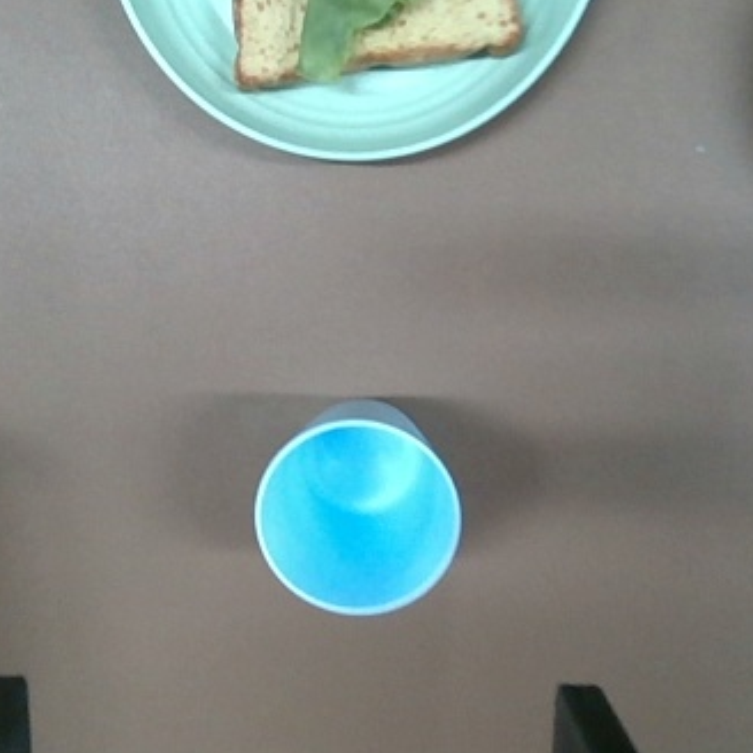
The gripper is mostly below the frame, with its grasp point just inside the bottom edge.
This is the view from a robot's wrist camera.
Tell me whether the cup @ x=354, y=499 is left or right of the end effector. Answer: right
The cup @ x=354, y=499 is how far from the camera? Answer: about 42 cm
